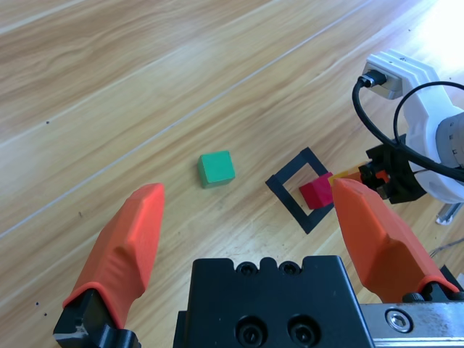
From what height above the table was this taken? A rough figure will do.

403 millimetres

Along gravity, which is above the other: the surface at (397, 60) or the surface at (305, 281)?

The surface at (305, 281)

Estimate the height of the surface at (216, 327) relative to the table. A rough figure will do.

334 millimetres

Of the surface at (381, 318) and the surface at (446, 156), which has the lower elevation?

The surface at (446, 156)

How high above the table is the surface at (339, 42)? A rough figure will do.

0 millimetres

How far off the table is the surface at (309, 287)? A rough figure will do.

333 millimetres

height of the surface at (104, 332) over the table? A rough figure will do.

313 millimetres

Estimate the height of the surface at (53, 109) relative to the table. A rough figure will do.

0 millimetres

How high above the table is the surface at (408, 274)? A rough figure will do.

327 millimetres

